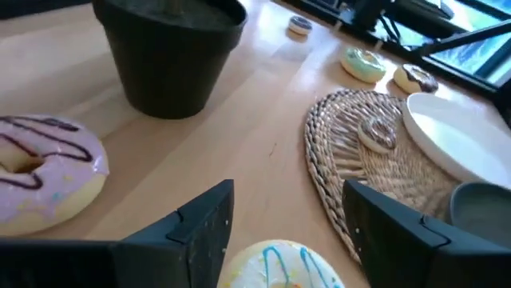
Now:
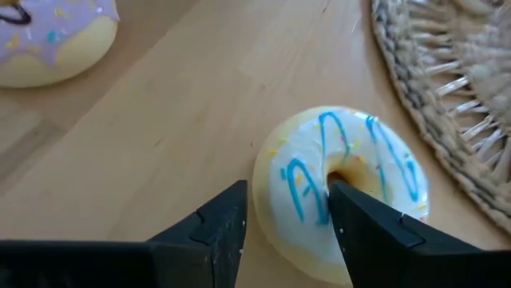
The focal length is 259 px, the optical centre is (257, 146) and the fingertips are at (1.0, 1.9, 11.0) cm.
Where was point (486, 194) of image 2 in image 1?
out of view
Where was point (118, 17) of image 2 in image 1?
[108, 171]
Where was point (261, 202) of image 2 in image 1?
out of view
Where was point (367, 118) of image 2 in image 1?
[301, 250]
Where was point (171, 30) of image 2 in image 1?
[150, 173]
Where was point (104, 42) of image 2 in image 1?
[95, 191]
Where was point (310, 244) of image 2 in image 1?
out of view
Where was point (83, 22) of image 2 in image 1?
[82, 181]
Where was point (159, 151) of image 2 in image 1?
out of view
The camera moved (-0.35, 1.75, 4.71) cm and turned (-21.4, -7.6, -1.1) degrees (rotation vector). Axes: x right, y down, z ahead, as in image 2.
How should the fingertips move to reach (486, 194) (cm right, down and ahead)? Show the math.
Match in image 1: out of view, so can't triangulate
Estimated depth ≈ 16.0 cm
Right of the camera ≈ 14.4 cm
Down from the camera ≈ 3.0 cm
Offset = (right, down, depth) - fingertips = (14.4, 3.0, 16.0) - (1.0, 1.9, 11.0) = (13.4, 1.1, 5.0) cm
Is that point where the fingertips would close? no
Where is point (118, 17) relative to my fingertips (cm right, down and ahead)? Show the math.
Match in image 1: (108, 171)
Lens distortion: small
With the camera's turn undone = (108, 171) rotated by (21.4, 7.6, 1.1) degrees = (147, 71)
Shift in y = 71 - 17 = 54 px
Pixels from centre = 71 - 146 = -75 px
Depth = (focal length * move down - pixels from centre * move ahead) / shift = (259 * 1.75 - (-75) * 4.71) / 54 = (453.25 - (-353.25)) / 54 = 806.5 / 54 = 14.9 cm
Right of the camera = (x - centre x) * depth / focal length = (118 - 257) * 14.9 / 259 = -8.0 cm
Down from the camera = (y - centre y) * depth / focal length = (17 - 146) * 14.9 / 259 = -7.4 cm
Offset = (right, down, depth) - fingertips = (-8.0, -7.4, 14.9) - (1.0, 1.9, 11.0) = (-9.0, -9.3, 3.9) cm
Is that point where the fingertips would close? no
